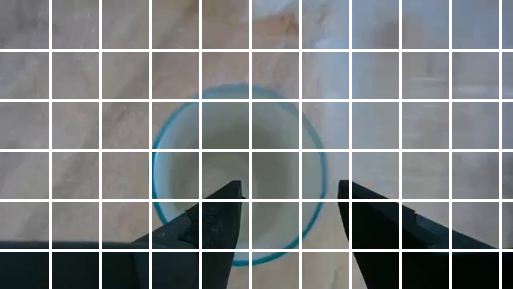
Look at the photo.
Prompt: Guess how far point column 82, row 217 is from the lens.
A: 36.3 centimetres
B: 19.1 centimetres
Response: B: 19.1 centimetres

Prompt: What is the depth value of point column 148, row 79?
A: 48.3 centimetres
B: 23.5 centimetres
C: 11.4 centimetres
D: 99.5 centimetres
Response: B: 23.5 centimetres

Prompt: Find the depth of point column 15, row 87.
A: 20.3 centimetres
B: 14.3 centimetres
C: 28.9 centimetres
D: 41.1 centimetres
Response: A: 20.3 centimetres

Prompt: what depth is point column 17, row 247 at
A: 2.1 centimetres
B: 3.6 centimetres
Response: B: 3.6 centimetres

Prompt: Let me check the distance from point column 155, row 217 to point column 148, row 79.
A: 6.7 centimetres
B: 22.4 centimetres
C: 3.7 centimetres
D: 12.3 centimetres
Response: D: 12.3 centimetres

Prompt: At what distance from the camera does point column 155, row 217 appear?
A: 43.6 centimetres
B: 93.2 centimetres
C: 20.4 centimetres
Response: C: 20.4 centimetres

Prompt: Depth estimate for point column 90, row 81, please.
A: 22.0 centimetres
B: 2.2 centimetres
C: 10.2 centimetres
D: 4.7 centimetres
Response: A: 22.0 centimetres

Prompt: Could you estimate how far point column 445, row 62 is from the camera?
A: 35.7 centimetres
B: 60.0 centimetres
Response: A: 35.7 centimetres

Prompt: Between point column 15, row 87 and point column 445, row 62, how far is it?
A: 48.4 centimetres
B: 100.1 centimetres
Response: A: 48.4 centimetres

